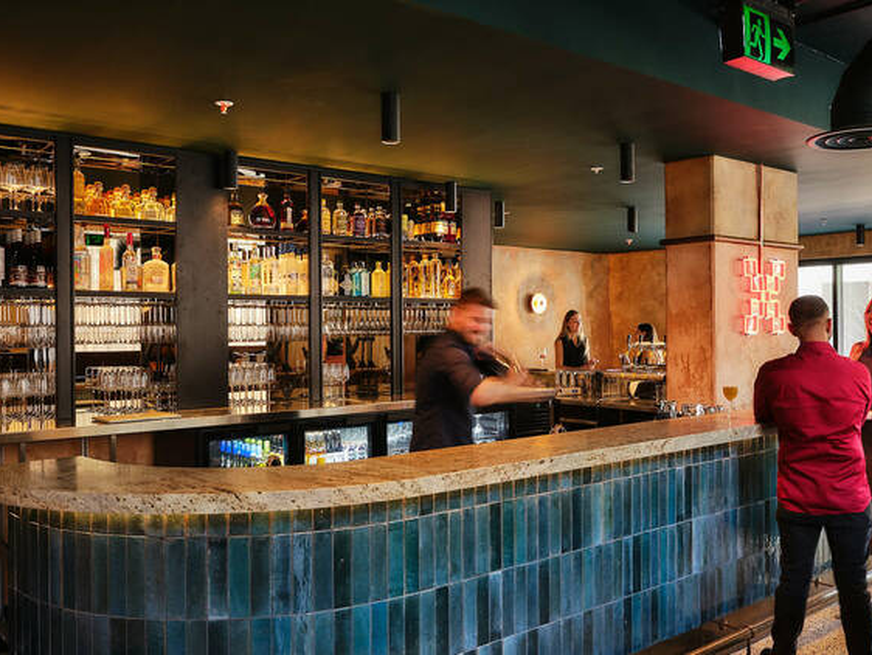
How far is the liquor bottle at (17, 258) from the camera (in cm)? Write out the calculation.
Edge pixels: (18, 230), (18, 287)
True size: about 35.2 cm
Size in pixels = 287 - 230 = 57 px
Focal length: about 790 px
Depth = focal length * true size / size in pixels = 790 * 35.2 / 57 = 487.9 cm
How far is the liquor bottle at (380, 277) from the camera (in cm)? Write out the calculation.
Edge pixels: (379, 261), (380, 297)
True size: about 30.1 cm
Size in pixels = sqrt((380 - 379)^2 + (297 - 261)^2) = 36 px
Depth = focal length * true size / size in pixels = 790 * 30.1 / 36 = 660.5 cm
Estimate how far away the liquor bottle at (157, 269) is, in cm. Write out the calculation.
Edge pixels: (156, 246), (156, 292)
True size: about 31.5 cm
Size in pixels = 292 - 246 = 46 px
Depth = focal length * true size / size in pixels = 790 * 31.5 / 46 = 541.0 cm
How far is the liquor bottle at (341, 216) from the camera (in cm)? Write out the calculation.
Edge pixels: (341, 202), (342, 236)
True size: about 27.1 cm
Size in pixels = sqrt((342 - 341)^2 + (236 - 202)^2) = 34 px
Depth = focal length * true size / size in pixels = 790 * 27.1 / 34 = 629.7 cm
